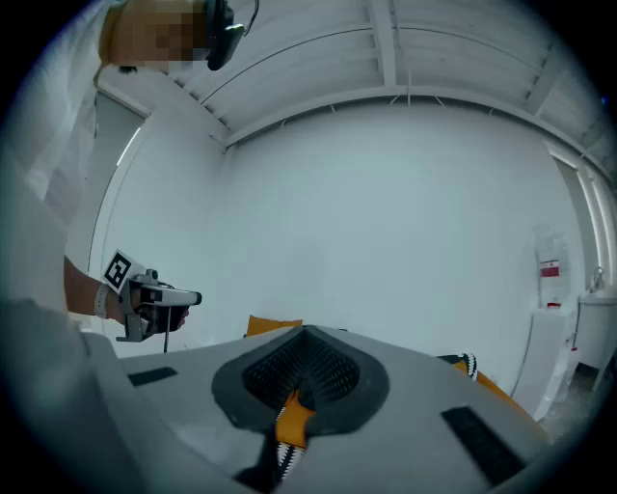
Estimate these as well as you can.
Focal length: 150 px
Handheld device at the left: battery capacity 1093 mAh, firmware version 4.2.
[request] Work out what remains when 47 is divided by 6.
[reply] The remainder is 5, since 6 times 7 is 42.
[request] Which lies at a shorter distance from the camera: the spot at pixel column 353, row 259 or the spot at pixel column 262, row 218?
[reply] The spot at pixel column 353, row 259.
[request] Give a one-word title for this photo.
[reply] Workspace
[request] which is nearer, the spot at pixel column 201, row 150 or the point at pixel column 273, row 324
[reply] The point at pixel column 273, row 324.
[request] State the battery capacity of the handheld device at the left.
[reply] 1093 mAh
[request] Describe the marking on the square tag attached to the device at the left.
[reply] It has a black-and-white, blocky square pattern like a fiducial marker.
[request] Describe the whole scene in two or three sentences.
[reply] A wide fisheye view shows a plain white-walled room with a pale ceiling crossed by beams. In the foreground is a pale gripper body with dark textured pads and an orange strip between them, and on the left a person in pale clothing has a hand at a device. Fixtures and a pale container with a red label stand along the right side.
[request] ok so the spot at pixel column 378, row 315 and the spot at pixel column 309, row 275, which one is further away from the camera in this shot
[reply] The spot at pixel column 309, row 275.
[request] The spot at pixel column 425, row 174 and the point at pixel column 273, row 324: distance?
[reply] Around 1.414 m.
